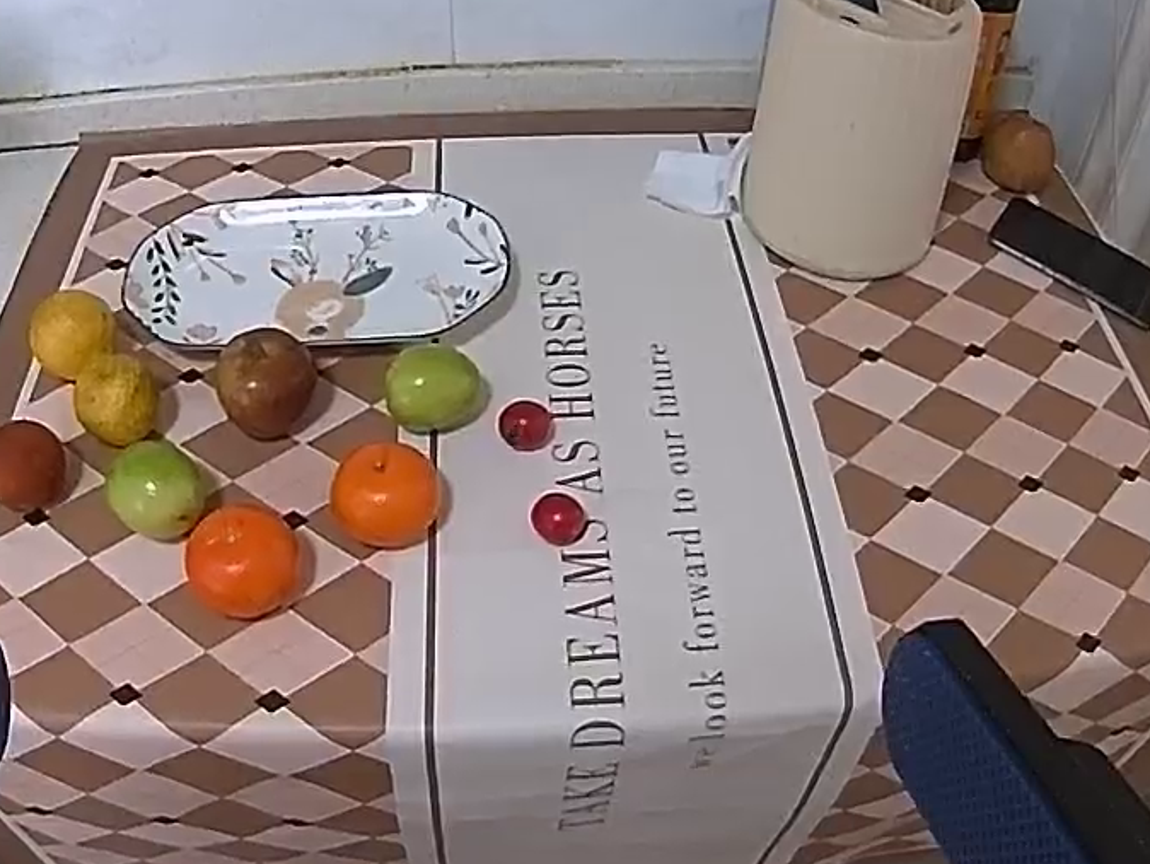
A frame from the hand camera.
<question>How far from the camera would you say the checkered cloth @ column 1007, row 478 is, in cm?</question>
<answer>61.4 cm</answer>
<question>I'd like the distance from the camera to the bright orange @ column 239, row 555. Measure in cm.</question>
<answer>56.1 cm</answer>
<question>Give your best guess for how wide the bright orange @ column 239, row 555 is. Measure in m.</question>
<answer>0.065 m</answer>
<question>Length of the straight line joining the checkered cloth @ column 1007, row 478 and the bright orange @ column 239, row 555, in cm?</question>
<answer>48.2 cm</answer>
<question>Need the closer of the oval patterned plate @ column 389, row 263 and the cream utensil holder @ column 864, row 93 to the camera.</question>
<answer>The cream utensil holder</answer>
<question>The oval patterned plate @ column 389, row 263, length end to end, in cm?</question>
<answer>28.4 cm</answer>
